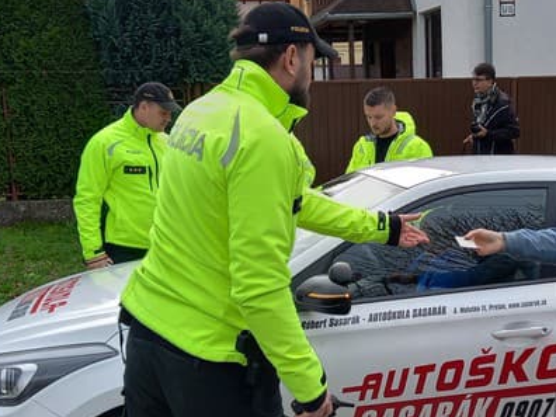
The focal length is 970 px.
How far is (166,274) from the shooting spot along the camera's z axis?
9.04 feet

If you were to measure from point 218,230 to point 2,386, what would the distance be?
1.55 metres

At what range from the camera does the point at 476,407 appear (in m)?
3.78

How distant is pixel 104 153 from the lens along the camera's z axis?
5961mm

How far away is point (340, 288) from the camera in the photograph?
3.24m

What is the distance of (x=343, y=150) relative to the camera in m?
12.4

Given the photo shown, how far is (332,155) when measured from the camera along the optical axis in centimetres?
1244

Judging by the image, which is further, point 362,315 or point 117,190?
point 117,190

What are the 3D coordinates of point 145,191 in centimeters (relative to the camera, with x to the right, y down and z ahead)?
(-79, -10, 600)

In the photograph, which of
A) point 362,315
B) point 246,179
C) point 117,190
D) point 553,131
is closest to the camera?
point 246,179

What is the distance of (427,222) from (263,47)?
1503 mm

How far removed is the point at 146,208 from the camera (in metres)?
6.02

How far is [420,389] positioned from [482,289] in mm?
483

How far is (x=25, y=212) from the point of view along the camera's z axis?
1294 centimetres

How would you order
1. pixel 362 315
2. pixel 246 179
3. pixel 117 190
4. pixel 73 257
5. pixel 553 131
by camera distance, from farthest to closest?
pixel 553 131
pixel 73 257
pixel 117 190
pixel 362 315
pixel 246 179

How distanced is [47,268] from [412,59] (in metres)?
10.7

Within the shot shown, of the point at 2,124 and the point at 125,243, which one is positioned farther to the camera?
the point at 2,124

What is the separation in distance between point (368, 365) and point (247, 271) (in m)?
1.33

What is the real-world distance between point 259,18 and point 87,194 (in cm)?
338

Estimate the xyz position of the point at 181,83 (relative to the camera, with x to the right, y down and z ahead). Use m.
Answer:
(-1.20, -1.58, 12.63)

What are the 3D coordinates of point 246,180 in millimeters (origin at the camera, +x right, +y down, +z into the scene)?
(-79, -72, 2544)

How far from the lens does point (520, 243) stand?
3.58 m
